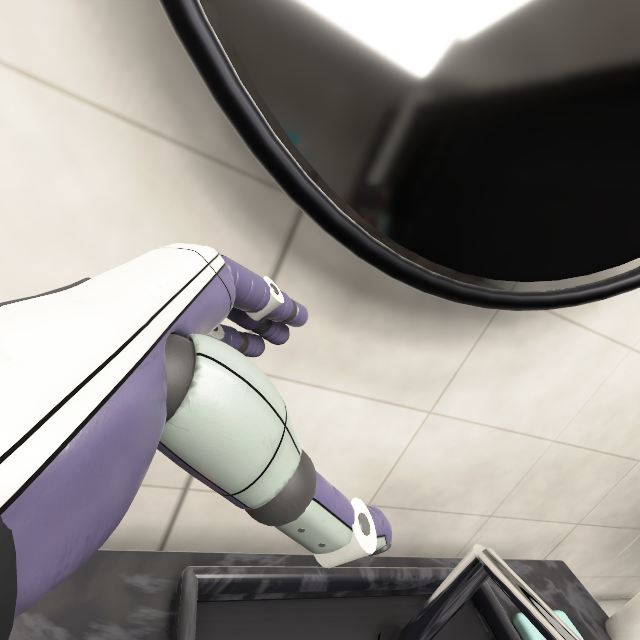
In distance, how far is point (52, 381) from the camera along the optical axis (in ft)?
0.18

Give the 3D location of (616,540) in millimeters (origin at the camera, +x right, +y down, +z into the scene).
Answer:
(834, 620, 998)

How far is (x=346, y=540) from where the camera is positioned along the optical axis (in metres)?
0.11

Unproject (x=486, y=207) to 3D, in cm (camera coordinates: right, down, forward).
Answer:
(16.9, -11.4, 35.9)

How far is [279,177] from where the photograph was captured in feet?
0.92

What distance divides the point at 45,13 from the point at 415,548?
0.96m

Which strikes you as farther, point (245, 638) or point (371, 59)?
point (245, 638)

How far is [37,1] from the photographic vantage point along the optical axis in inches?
10.43

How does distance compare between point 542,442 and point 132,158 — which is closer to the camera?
point 132,158

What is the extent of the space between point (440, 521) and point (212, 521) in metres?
0.46

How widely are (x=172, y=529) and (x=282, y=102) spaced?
1.966 feet

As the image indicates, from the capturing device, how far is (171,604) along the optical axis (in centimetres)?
39.9

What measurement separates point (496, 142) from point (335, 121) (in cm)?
15.8

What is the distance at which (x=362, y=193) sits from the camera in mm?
322

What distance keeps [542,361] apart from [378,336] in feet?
1.01

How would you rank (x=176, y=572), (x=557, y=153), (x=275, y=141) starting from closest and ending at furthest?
1. (x=275, y=141)
2. (x=557, y=153)
3. (x=176, y=572)

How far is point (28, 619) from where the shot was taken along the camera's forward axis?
34.1cm

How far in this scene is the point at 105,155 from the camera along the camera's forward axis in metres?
0.32

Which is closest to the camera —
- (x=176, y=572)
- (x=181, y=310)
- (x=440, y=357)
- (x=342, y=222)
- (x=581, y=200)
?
(x=181, y=310)

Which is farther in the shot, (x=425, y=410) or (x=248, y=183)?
(x=425, y=410)

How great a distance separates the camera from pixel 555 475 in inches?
29.81

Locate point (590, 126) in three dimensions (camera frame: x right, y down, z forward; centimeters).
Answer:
(26.5, -18.9, 34.7)

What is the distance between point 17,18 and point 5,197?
5.39 inches
